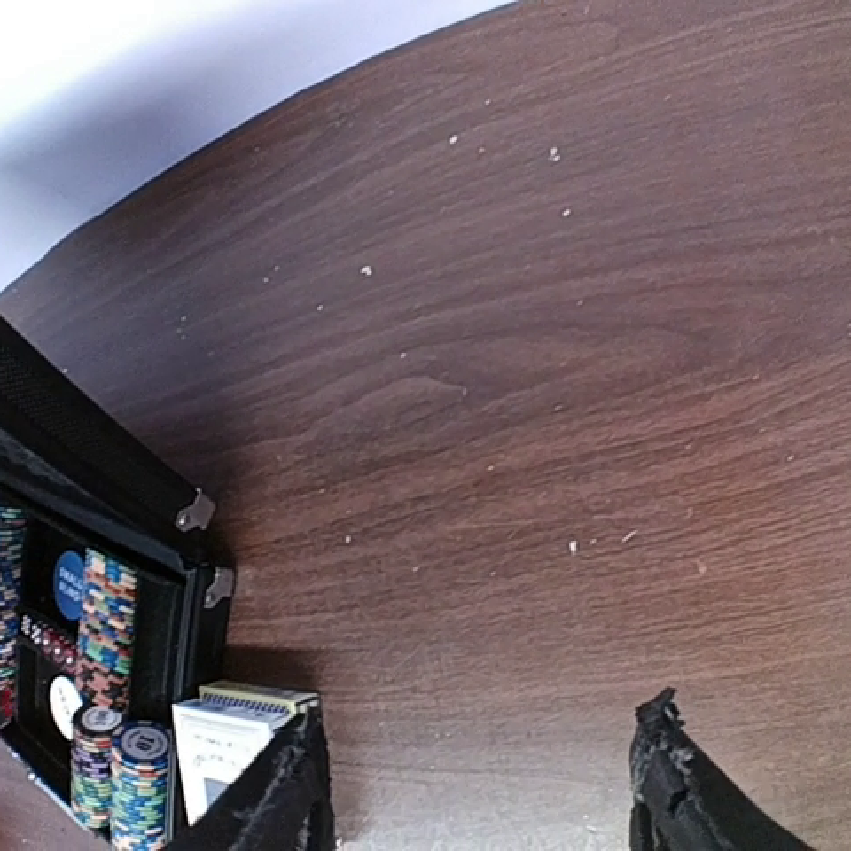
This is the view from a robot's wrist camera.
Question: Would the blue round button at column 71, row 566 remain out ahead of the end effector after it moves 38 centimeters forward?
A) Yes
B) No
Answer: B)

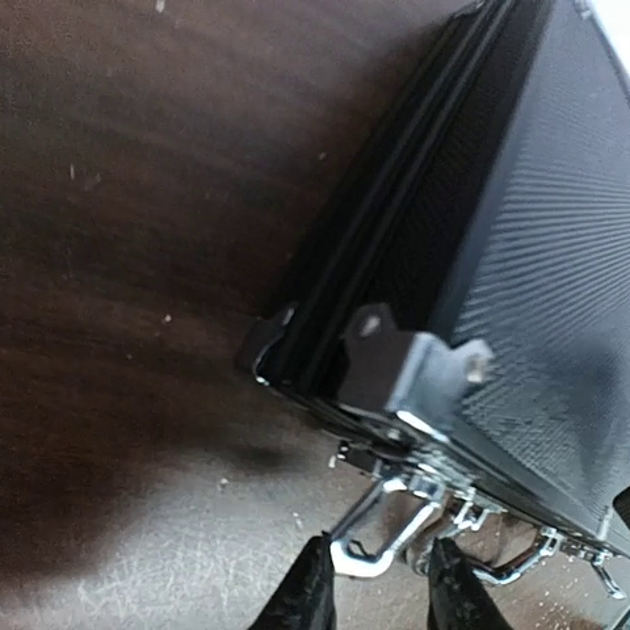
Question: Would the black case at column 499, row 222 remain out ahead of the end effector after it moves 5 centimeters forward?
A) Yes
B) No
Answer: B)

